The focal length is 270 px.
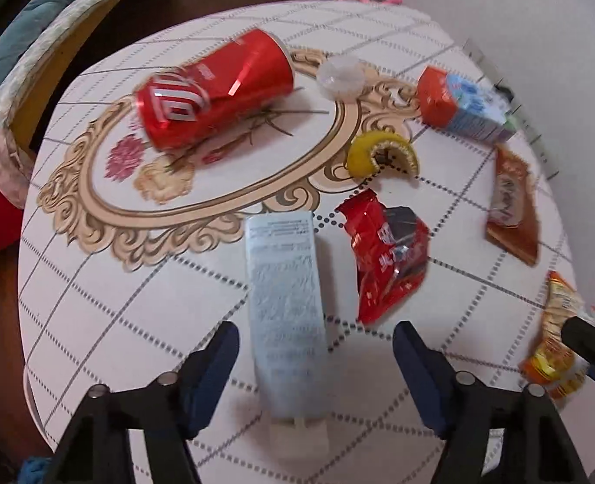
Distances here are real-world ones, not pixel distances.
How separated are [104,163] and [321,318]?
8.65 inches

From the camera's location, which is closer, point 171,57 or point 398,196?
point 398,196

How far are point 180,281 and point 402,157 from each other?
15.9cm

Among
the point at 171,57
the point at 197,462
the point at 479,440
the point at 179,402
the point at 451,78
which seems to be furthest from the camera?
the point at 171,57

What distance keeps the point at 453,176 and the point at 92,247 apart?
11.14 inches

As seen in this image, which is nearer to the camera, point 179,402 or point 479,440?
point 479,440

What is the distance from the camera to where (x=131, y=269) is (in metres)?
0.158

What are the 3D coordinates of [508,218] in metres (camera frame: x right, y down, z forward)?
(0.156, -0.020, 0.152)

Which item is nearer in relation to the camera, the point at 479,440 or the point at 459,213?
the point at 479,440

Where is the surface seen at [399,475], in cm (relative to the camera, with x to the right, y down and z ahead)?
(6.6, 15.8, 11.8)

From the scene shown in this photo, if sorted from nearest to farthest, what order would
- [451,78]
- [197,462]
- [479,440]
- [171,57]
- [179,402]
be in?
[479,440], [179,402], [197,462], [451,78], [171,57]

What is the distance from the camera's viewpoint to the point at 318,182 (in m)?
0.171

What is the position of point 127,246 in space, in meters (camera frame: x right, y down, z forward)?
(-0.121, 0.002, 0.162)

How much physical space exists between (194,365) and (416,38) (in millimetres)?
363

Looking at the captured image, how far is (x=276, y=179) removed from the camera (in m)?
0.172

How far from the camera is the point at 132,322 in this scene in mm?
149

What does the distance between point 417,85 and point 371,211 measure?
171 millimetres

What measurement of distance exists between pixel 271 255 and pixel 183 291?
7.0 centimetres

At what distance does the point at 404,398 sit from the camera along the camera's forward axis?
135 millimetres

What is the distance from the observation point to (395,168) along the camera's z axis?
17.4 cm

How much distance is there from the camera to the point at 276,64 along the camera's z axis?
144 mm

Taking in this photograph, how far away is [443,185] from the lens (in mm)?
171

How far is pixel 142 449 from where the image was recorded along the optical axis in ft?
0.407
